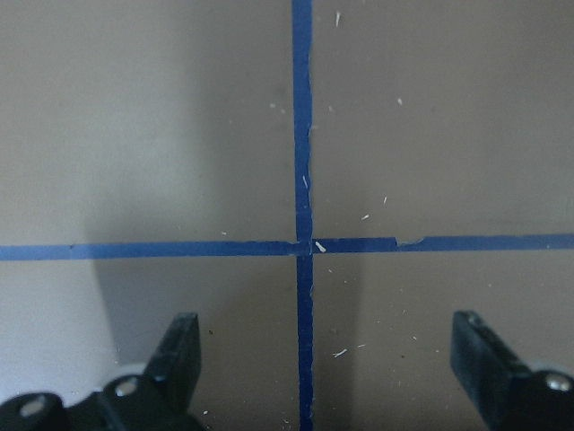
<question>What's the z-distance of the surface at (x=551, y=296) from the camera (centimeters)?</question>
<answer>approx. 26.0 centimeters</answer>
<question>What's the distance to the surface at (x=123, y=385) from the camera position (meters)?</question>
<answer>approx. 0.098 meters</answer>
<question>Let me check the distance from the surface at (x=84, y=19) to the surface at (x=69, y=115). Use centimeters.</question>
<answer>approx. 5.0 centimeters</answer>
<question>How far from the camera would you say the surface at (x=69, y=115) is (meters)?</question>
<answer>approx. 0.225 meters</answer>
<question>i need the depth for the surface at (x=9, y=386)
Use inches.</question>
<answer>approx. 11.4 inches</answer>
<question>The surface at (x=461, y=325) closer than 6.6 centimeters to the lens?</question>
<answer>nope</answer>
